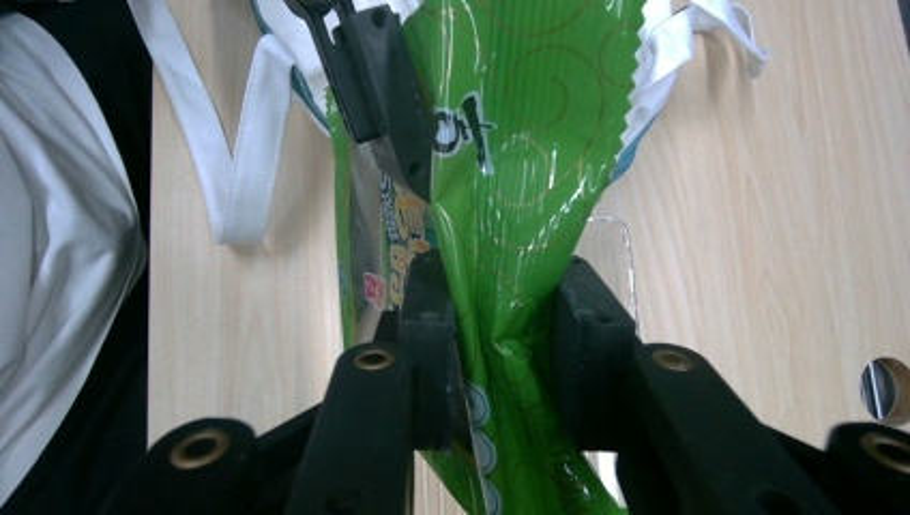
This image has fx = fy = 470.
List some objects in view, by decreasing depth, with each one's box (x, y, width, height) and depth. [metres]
1. white fabric strap: [129, 0, 165, 245]; 0.257 m
2. white fabric strap: [620, 0, 148, 172]; 0.225 m

